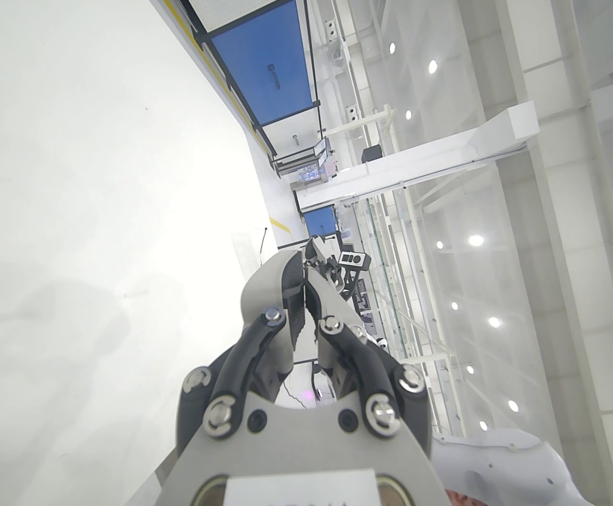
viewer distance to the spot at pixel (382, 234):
5.28 m
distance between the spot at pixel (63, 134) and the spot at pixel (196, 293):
0.18 m
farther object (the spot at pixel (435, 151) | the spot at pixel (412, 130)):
the spot at pixel (412, 130)
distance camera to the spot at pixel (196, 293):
0.27 m
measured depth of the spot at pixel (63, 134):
0.16 m
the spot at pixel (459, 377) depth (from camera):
4.90 m
